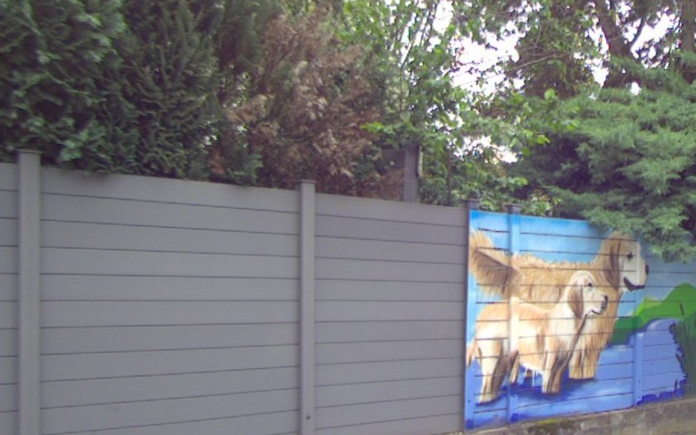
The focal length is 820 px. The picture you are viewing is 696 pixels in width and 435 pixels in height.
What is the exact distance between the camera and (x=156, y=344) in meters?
5.28

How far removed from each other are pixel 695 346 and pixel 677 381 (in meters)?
0.49

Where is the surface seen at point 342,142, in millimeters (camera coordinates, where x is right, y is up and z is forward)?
(-20, 520, 6108)

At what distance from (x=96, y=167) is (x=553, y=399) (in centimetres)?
438

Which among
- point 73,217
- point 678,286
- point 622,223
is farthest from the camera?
point 678,286

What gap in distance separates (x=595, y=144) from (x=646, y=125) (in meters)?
0.65

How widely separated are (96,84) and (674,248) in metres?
5.14

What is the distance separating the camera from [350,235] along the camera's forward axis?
6.14 m

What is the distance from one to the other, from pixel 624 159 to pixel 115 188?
5.32 m

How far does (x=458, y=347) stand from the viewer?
665 cm

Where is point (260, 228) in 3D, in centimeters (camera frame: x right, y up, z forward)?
(-58, -8, 574)

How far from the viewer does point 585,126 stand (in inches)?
318

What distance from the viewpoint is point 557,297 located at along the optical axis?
24.3ft

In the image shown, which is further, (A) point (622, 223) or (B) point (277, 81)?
(A) point (622, 223)

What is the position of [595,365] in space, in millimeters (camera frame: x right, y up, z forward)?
(2396, -1370, 7608)

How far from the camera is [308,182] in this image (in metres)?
5.91

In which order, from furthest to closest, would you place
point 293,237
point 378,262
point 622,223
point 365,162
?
point 622,223
point 365,162
point 378,262
point 293,237

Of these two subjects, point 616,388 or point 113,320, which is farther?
point 616,388

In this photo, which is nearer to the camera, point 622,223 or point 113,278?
point 113,278

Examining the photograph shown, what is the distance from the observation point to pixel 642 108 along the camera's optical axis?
27.9 ft

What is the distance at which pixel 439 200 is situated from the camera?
7.53 meters

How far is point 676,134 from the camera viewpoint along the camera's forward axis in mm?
7851

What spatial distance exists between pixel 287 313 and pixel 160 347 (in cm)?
91
